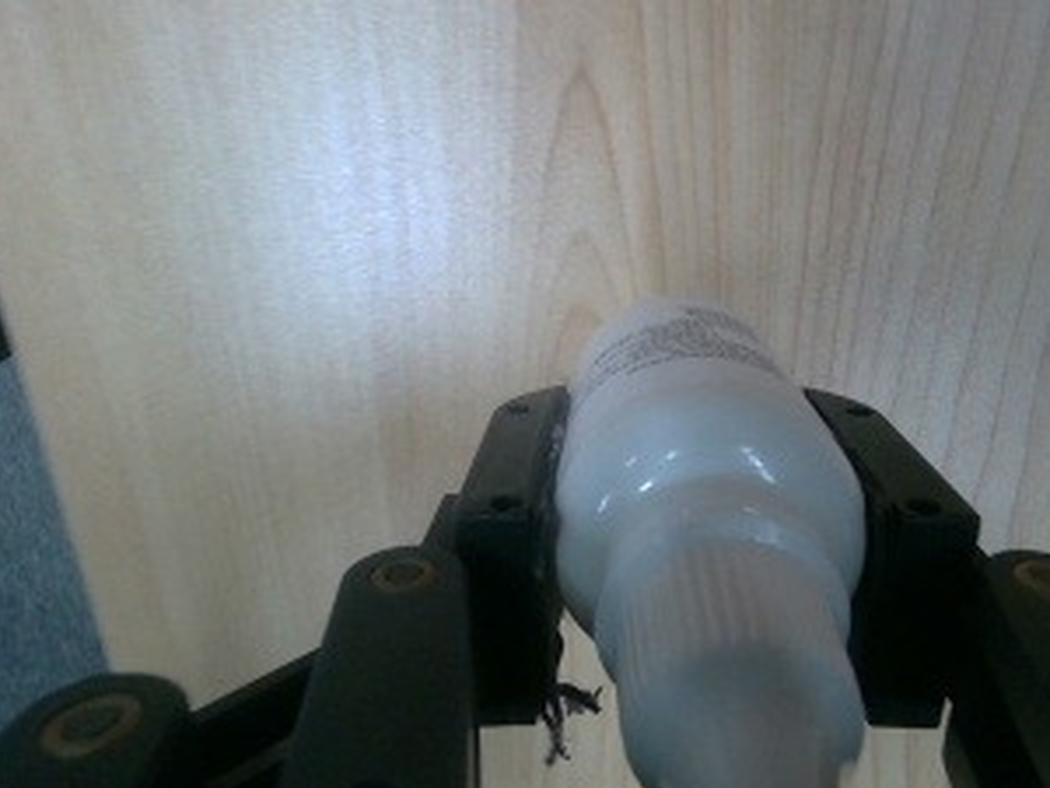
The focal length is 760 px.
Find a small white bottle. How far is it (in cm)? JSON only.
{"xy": [705, 499], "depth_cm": 7.2}
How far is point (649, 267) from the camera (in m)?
0.158
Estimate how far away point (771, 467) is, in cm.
7.5
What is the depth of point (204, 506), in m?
0.179
